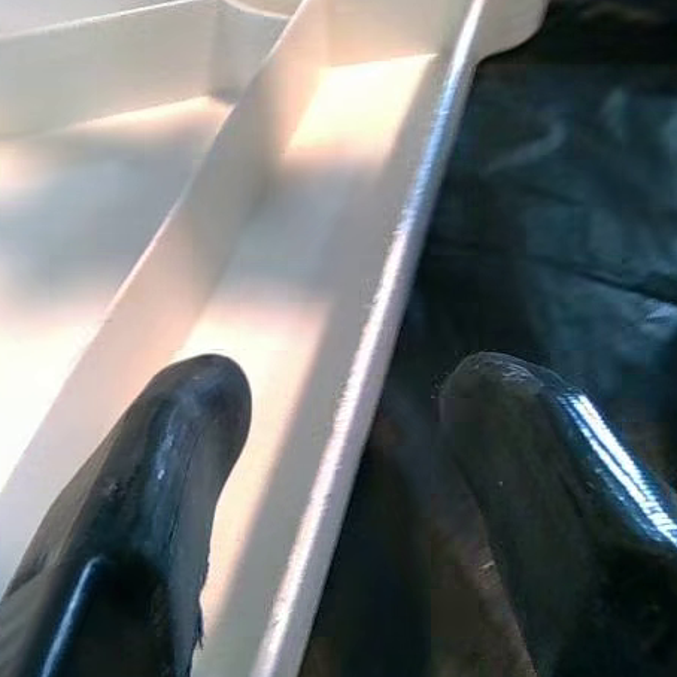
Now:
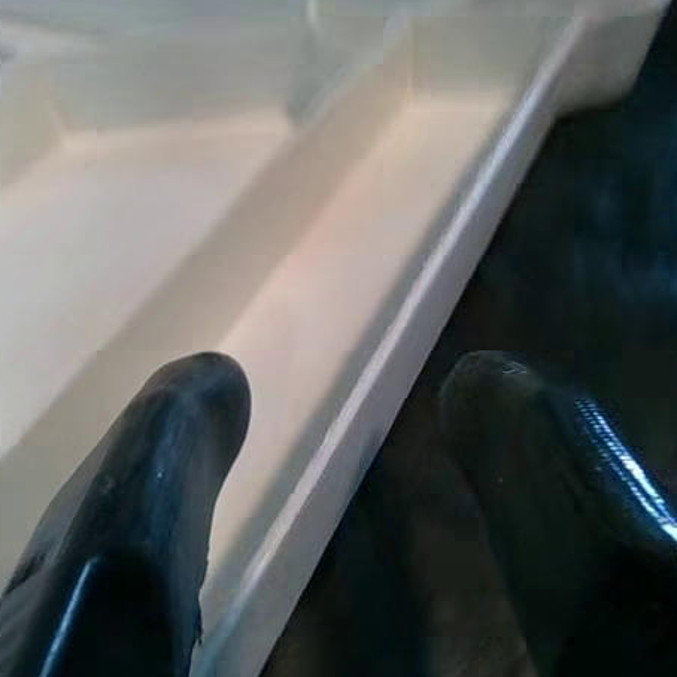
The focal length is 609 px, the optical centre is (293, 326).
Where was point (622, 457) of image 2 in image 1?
on the gripper
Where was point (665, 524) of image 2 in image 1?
on the gripper
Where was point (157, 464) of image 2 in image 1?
on the gripper
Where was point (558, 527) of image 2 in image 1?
on the gripper
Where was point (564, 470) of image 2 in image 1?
on the gripper
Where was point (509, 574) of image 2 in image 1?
on the gripper
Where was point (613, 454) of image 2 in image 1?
on the gripper
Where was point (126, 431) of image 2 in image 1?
on the gripper
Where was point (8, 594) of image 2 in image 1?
on the gripper
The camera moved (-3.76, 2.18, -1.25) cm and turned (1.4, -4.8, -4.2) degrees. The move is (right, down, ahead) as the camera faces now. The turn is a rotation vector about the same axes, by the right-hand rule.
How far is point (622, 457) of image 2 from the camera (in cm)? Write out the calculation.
In image 1: it moves with the camera, so can't triangulate
Depth by eye ≈ 6.4 cm
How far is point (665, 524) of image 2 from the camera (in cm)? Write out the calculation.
In image 1: it moves with the camera, so can't triangulate
Depth by eye ≈ 5.7 cm
